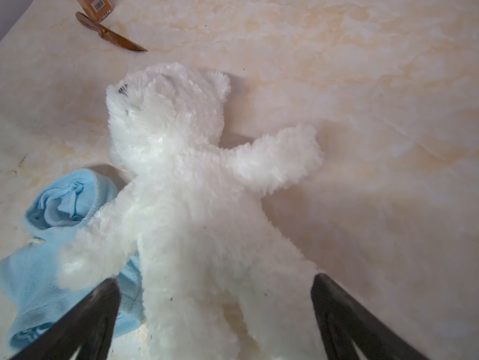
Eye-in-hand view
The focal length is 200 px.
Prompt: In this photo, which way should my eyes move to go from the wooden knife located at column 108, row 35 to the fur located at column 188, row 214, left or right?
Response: right

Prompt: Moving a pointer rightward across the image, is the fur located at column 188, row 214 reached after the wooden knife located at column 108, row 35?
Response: yes

